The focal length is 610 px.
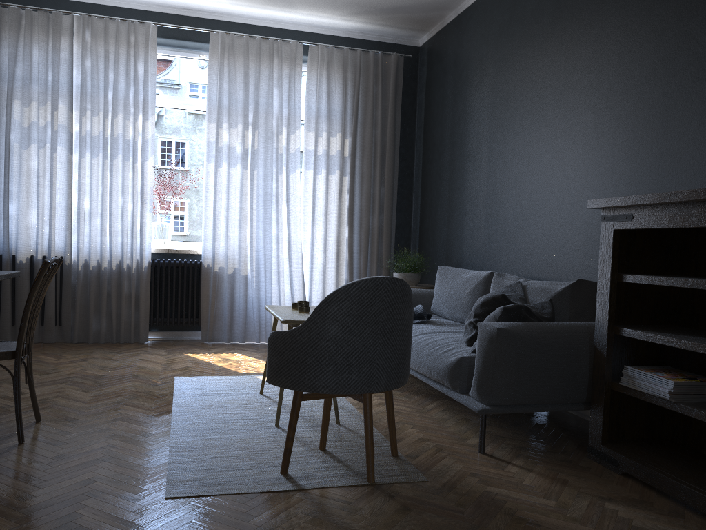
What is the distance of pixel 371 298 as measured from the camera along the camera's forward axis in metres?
2.29

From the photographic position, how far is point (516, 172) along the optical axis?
427cm

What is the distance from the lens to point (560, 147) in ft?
12.4

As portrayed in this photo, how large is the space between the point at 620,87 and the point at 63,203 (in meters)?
4.37

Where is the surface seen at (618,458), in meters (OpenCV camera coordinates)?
(1.12, 0.78, 2.59)

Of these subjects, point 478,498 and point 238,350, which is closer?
point 478,498

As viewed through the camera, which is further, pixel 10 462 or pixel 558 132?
pixel 558 132

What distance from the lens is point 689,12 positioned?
9.26ft

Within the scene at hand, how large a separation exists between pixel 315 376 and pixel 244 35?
13.6ft

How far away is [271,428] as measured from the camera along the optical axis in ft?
9.97

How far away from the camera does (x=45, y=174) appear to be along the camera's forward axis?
5.18 metres

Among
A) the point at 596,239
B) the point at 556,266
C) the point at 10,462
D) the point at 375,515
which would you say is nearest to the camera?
the point at 375,515

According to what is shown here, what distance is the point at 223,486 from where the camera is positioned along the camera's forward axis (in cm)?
229

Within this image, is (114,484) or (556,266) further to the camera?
(556,266)

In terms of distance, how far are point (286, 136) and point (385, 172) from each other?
1.00 meters

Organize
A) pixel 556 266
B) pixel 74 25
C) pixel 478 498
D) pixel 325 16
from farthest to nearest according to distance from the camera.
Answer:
pixel 325 16, pixel 74 25, pixel 556 266, pixel 478 498

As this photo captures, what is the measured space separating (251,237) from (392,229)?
4.53ft

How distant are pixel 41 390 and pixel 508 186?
10.9 feet

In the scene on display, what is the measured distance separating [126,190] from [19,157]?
0.88m

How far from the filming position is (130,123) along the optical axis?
528 cm

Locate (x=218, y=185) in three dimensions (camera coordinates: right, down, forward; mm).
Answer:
(-1204, -798, 5460)

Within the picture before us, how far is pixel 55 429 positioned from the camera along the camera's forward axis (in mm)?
2896

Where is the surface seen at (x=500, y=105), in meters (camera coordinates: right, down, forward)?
(1.09, -1.25, 4.51)
